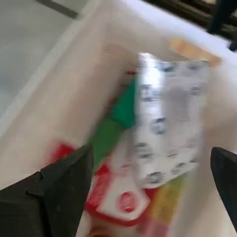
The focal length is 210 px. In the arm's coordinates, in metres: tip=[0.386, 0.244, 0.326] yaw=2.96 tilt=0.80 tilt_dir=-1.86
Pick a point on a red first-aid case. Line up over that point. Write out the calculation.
Red first-aid case: pixel (116, 198)
Going straight down, the gripper lands at: (127, 199)
Gap right in the image ~ -0.016 m
Gap up in the image ~ 0.001 m
Image right, in the arm's axes = (cos(yaw), sin(yaw)) = (cos(2.96), sin(2.96)) = (-0.984, 0.181)
Image up, in the arm's axes = (-sin(yaw), cos(yaw)) = (-0.181, -0.984)
Move = gap right * image right + gap up * image up = -0.016 * (-0.984, 0.181) + 0.001 * (-0.181, -0.984) = (0.016, -0.004) m
Goal = tip + move = (0.386, 0.244) + (0.016, -0.004) = (0.402, 0.240) m
Length of the move = sqrt(0.016**2 + (-0.004)**2) = 0.016 m
Lined up to begin with (within 0.02 m)? 0.016 < 0.02, so yes
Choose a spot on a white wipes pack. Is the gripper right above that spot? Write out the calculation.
White wipes pack: pixel (171, 118)
Going straight down, the gripper lands at: (127, 199)
Gap right in the image ~ 0.055 m
Gap up in the image ~ 0.099 m
Image right, in the arm's axes = (cos(yaw), sin(yaw)) = (cos(2.96), sin(2.96)) = (-0.984, 0.181)
Image up, in the arm's axes = (-sin(yaw), cos(yaw)) = (-0.181, -0.984)
Move = gap right * image right + gap up * image up = 0.055 * (-0.984, 0.181) + 0.099 * (-0.181, -0.984) = (-0.072, -0.087) m
Goal = tip + move = (0.386, 0.244) + (-0.072, -0.087) = (0.314, 0.157) m
Length of the move = sqrt((-0.072)**2 + (-0.087)**2) = 0.113 m
Lined up (within 0.02 m)? 0.113 >= 0.02, so no
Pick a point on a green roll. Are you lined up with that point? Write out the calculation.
Green roll: pixel (112, 125)
Going straight down, the gripper lands at: (127, 199)
Gap right in the image ~ -0.026 m
Gap up in the image ~ 0.103 m
Image right, in the arm's axes = (cos(yaw), sin(yaw)) = (cos(2.96), sin(2.96)) = (-0.984, 0.181)
Image up, in the arm's axes = (-sin(yaw), cos(yaw)) = (-0.181, -0.984)
Move = gap right * image right + gap up * image up = -0.026 * (-0.984, 0.181) + 0.103 * (-0.181, -0.984) = (0.007, -0.106) m
Goal = tip + move = (0.386, 0.244) + (0.007, -0.106) = (0.393, 0.138) m
Length of the move = sqrt(0.007**2 + (-0.106)**2) = 0.106 m
Lined up (within 0.02 m)? 0.106 >= 0.02, so no
